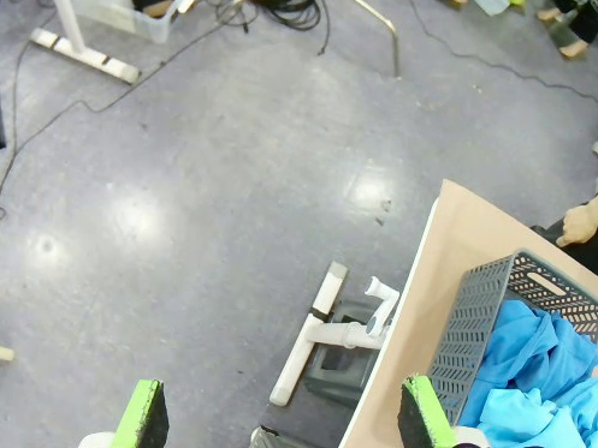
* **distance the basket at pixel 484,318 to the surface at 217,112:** 4 feet
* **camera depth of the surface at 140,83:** 5 feet
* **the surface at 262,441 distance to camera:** 4 feet
